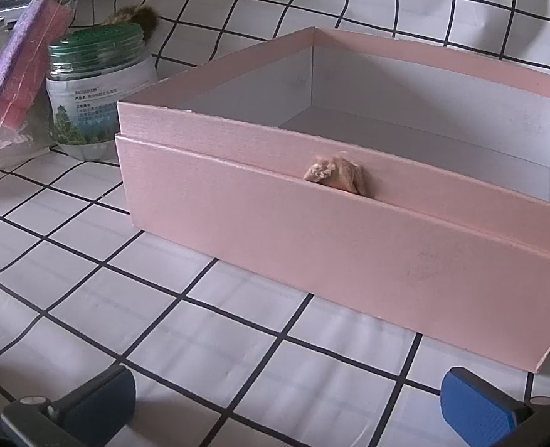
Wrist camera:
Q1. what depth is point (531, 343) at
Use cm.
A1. Roughly 15.9 cm from the viewpoint.

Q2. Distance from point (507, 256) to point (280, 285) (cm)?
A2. My estimate is 10.4 cm.

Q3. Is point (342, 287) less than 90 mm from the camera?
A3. Nope.

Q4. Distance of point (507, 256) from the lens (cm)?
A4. Close to 14.9 cm.

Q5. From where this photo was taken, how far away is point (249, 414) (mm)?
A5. Maybe 158 mm.

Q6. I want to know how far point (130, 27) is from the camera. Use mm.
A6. Somewhere near 304 mm.

